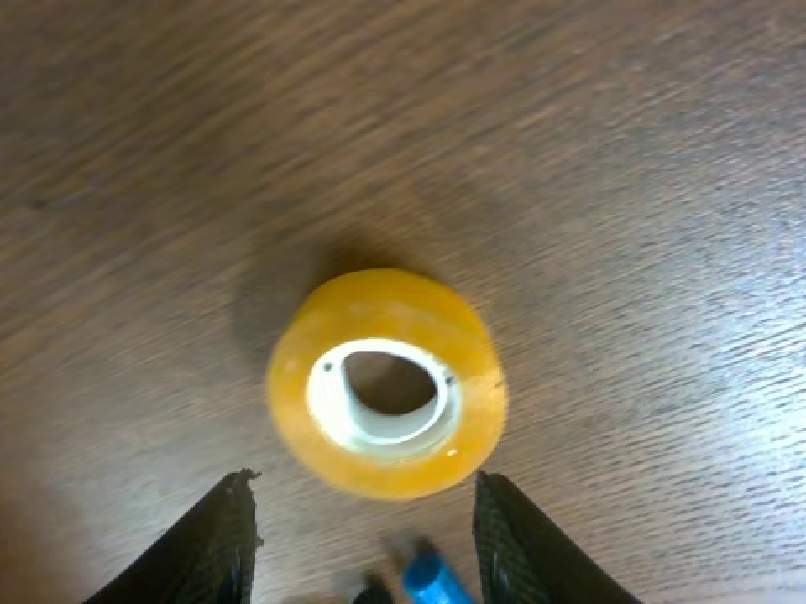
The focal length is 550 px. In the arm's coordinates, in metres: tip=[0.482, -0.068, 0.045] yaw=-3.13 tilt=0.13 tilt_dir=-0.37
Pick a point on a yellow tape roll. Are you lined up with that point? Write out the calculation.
Yellow tape roll: pixel (378, 311)
Where the gripper would land: (393, 355)
Error right in the picture: about -0.003 m
Error up in the picture: about 0.020 m
Picture right, in the arm's axes = (cos(yaw), sin(yaw)) = (cos(-3.13), sin(-3.13)) = (-1.000, -0.012)
Picture up, in the arm's axes = (-sin(yaw), cos(yaw)) = (0.012, -1.000)
Move = error right * picture right + error up * picture up = -0.003 * (-1.000, -0.012) + 0.020 * (0.012, -1.000) = (0.003, -0.020) m
Goal = tip + move = (0.482, -0.068) + (0.003, -0.020) = (0.485, -0.088) m
Distance to move = sqrt(0.003^2 + (-0.020)^2) = 0.02022 m
Lined up (within 0.02 m)? 0.02022 >= 0.02, so no
